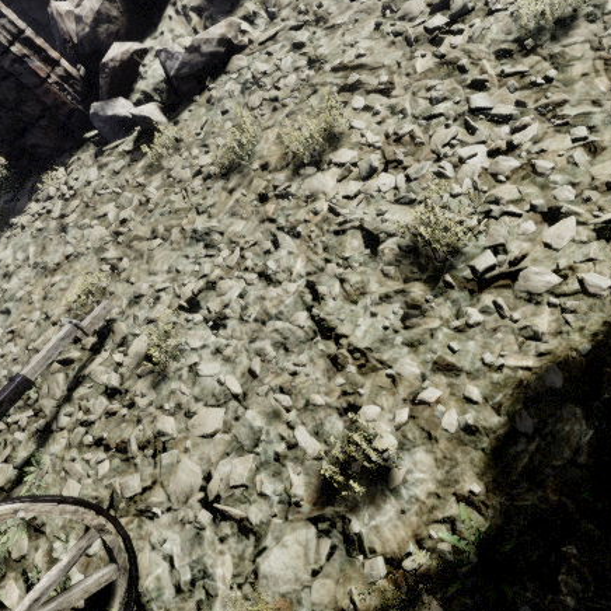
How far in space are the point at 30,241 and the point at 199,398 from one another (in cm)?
319

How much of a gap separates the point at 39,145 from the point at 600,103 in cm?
558

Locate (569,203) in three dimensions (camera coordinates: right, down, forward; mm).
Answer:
(1317, -504, 2133)

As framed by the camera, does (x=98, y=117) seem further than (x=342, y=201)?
Yes

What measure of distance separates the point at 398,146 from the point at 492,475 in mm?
2110

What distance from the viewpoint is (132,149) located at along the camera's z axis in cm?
475

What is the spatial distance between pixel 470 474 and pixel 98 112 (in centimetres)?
487

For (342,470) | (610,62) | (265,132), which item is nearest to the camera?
(342,470)

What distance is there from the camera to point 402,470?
1.93 metres

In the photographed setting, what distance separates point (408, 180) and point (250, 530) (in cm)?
216

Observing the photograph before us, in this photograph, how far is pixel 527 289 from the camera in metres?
2.03

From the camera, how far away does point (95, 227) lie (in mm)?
4321

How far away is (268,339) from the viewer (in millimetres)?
2725

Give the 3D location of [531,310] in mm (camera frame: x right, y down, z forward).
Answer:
(1056, 24, 1980)

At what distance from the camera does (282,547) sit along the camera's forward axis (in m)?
2.07

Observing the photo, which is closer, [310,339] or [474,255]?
[474,255]

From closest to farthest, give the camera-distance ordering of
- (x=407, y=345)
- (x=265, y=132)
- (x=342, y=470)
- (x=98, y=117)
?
(x=342, y=470)
(x=407, y=345)
(x=265, y=132)
(x=98, y=117)

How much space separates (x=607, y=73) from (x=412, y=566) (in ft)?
8.93

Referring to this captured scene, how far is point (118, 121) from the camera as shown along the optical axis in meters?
4.90

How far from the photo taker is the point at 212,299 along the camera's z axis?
315cm

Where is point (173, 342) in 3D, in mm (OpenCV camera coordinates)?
(-864, 260, 3108)

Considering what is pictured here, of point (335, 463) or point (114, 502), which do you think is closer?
point (335, 463)

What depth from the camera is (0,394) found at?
2.99 m
